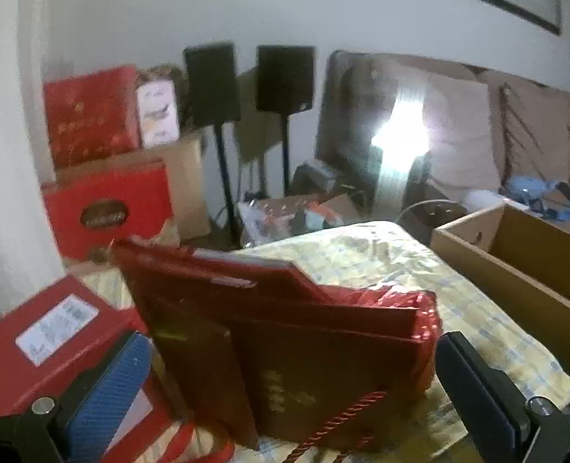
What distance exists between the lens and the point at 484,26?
3.930 ft

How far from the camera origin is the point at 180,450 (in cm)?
22.9

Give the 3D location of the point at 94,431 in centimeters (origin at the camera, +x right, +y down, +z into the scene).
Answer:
(-4.7, 4.9, 6.3)

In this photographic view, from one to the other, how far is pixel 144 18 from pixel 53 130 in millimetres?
570

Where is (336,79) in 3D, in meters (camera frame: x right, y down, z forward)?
(0.196, -0.580, 1.190)

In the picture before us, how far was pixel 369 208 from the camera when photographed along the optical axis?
0.97 m

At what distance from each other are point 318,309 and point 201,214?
74.5 cm

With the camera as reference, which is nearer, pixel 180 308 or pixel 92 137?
pixel 180 308

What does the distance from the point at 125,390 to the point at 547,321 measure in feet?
1.51

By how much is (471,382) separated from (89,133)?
818 mm

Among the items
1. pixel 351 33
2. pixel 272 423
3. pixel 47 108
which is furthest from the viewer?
pixel 351 33

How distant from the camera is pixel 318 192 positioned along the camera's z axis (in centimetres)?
124.8

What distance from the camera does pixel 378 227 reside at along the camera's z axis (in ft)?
1.86

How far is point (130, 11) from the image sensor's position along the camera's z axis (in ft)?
2.89

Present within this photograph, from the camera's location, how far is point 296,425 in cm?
22.5

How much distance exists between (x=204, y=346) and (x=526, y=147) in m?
1.53

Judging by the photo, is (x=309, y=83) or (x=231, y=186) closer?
(x=309, y=83)

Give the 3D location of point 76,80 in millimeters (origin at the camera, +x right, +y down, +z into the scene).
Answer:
(-475, -344, 610)

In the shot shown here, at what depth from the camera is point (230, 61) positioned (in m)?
0.80

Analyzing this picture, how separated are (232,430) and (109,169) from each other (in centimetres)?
65.6

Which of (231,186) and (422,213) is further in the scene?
(231,186)

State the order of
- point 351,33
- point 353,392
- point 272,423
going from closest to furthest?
point 353,392 → point 272,423 → point 351,33

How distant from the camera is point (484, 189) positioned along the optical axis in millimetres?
1054
